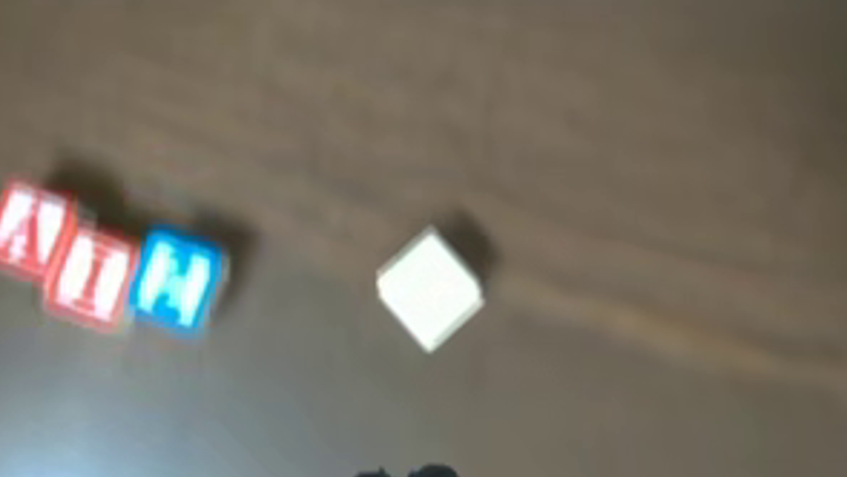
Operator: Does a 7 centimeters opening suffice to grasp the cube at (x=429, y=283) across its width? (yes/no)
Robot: yes
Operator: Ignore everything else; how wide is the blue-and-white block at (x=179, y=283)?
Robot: 3.1 centimeters
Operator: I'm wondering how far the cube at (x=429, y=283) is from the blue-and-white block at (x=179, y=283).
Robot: 9.6 centimeters
